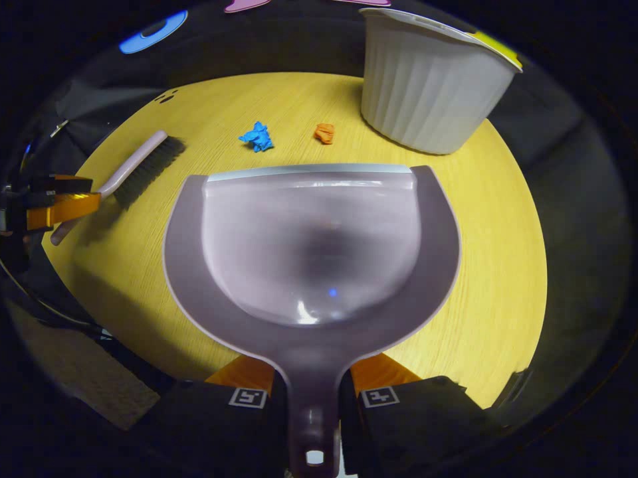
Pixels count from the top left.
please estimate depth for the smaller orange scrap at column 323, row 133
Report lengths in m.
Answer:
~0.256 meters
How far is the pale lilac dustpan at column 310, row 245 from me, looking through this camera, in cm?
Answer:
~16.4 centimeters
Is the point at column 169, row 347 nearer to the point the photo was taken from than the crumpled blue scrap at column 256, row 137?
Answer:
yep
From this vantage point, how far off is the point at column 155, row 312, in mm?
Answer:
~177 millimeters
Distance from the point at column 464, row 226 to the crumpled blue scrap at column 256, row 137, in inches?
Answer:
~11.7 inches
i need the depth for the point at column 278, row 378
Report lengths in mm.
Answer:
~82 millimeters
